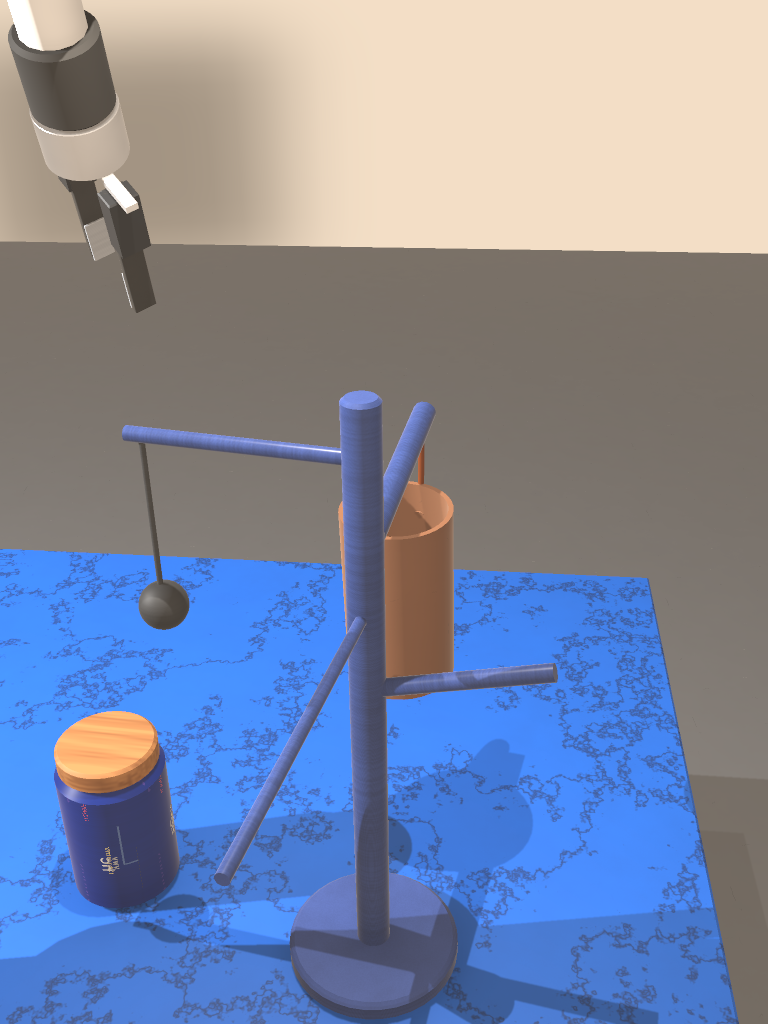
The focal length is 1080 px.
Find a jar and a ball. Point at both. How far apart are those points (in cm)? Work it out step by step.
Jar: pixel (116, 809), depth ≈ 64.6 cm
Ball: pixel (164, 604), depth ≈ 56.4 cm
Offset across the image ≈ 13.8 cm
Depth offset = 64.6 - 56.4 = 8.2 cm
Straight-line distance = √(offset across the image² + depth offset²) = √(13.8² + 8.2²) = 16.1 cm
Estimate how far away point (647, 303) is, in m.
3.910
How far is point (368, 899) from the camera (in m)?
0.628
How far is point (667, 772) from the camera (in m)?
0.796
